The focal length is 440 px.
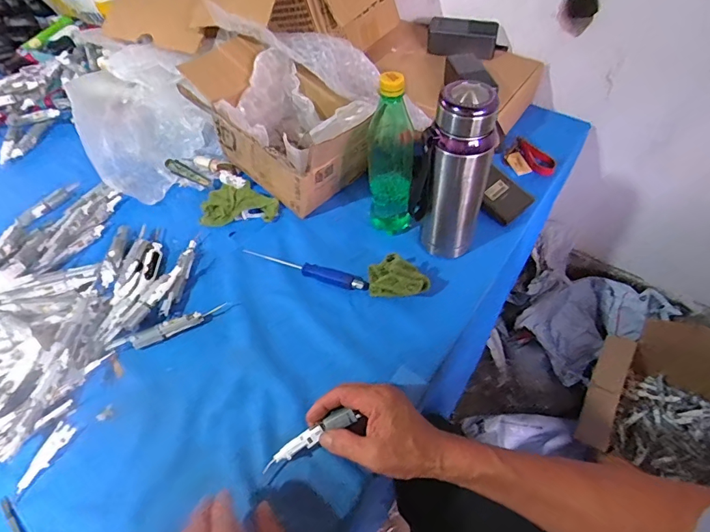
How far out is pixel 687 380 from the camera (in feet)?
3.19

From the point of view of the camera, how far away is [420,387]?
0.51 metres

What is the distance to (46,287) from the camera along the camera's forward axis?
60.1cm

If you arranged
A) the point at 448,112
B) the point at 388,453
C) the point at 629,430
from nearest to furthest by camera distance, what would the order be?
the point at 388,453 → the point at 448,112 → the point at 629,430

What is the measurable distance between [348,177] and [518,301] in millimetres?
580

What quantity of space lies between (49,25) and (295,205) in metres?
0.90

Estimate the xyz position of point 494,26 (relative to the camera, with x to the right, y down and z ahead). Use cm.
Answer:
(26.1, -44.5, 79.9)

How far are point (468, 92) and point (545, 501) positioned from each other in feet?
1.35

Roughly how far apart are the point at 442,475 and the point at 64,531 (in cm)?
37.3

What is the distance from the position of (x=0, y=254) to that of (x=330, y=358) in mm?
490

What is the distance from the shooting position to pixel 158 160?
775mm

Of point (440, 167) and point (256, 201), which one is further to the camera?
point (256, 201)

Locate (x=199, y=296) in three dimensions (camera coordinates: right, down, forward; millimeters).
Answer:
(-209, 41, 605)

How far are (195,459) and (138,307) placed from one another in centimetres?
20.6

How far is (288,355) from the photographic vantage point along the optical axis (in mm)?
546

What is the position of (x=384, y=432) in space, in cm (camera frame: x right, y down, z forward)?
(3.0, 16.0, 41.9)

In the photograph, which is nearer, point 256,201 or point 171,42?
point 256,201

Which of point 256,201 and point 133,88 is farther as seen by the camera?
point 133,88

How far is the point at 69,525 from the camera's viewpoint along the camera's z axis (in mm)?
447

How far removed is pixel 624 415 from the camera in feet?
3.24

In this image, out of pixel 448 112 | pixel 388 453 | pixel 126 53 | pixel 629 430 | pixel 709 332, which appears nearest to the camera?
pixel 388 453

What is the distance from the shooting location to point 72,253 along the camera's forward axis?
2.147ft

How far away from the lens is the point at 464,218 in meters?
0.59
